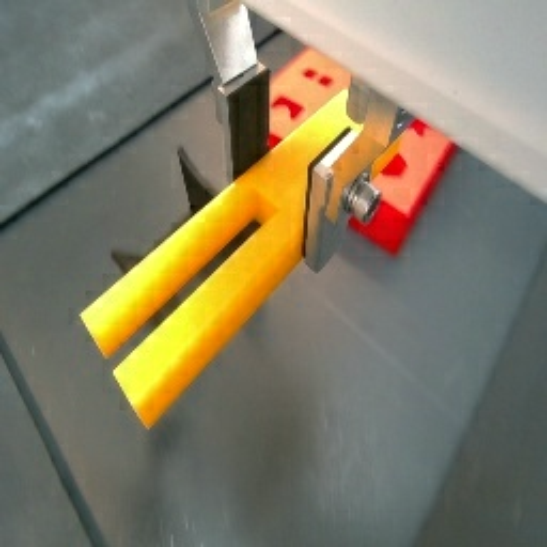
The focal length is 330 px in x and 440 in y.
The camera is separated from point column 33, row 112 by 43.4 cm.
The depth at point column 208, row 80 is 55.2 cm.
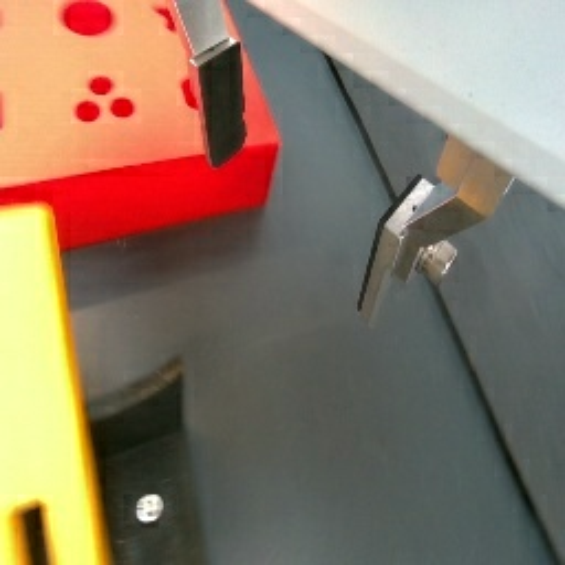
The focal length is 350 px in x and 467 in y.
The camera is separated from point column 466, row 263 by 26.8 cm.
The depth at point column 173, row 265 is 23.8 cm.
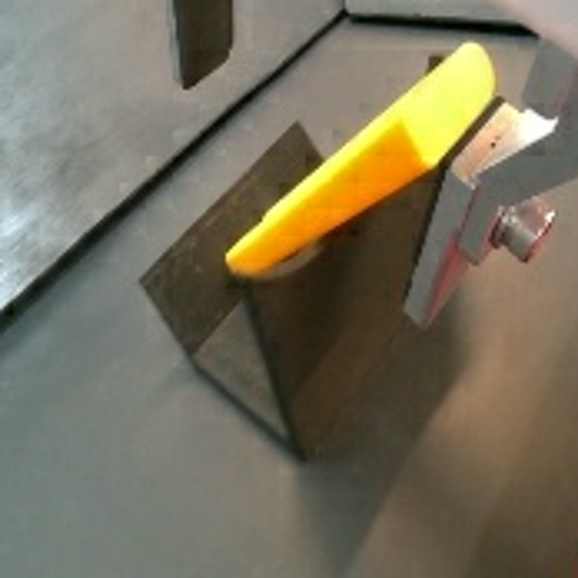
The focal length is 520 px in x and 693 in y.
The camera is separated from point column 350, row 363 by 22.2 cm.
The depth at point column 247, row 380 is 24.1 cm.
